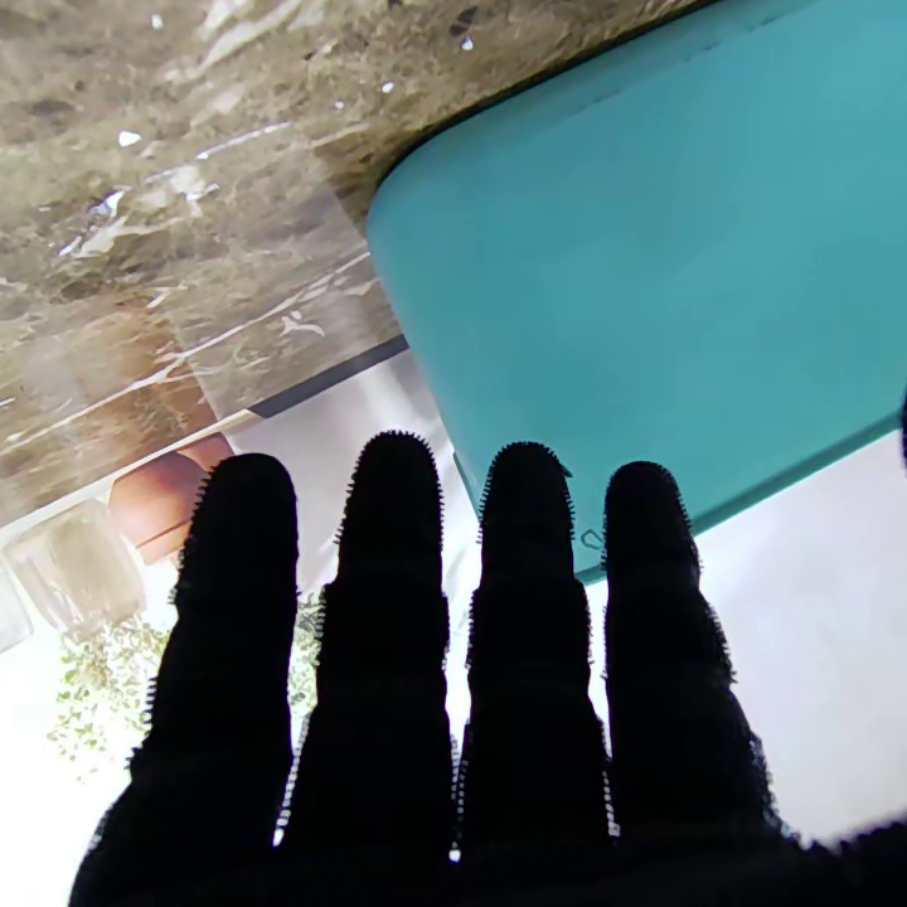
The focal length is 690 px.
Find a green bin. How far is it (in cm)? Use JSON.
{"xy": [708, 265], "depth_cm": 21.5}
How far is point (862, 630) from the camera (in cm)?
63.5
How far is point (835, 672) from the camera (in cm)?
63.2
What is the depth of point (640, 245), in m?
0.21
